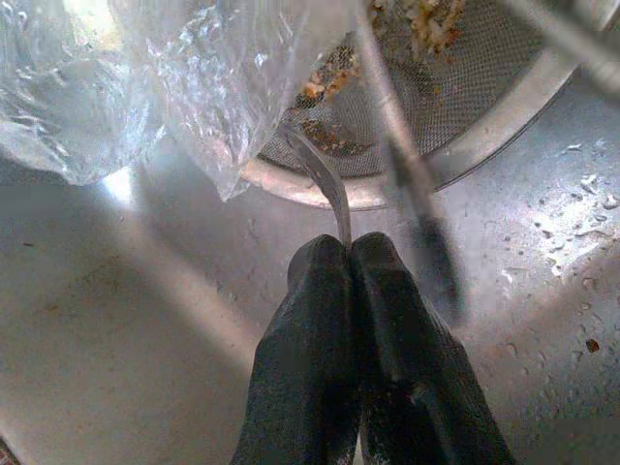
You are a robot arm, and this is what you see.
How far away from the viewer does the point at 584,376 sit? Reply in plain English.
From the lens, the point at 584,376 is about 7.1 in away.
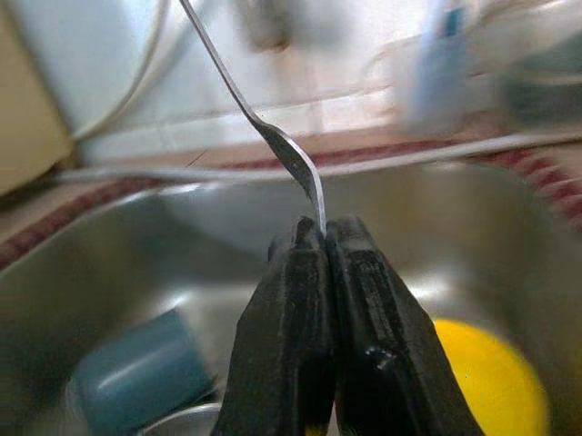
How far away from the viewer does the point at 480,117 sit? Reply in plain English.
From the lens, the point at 480,117 is about 11.9 in away.
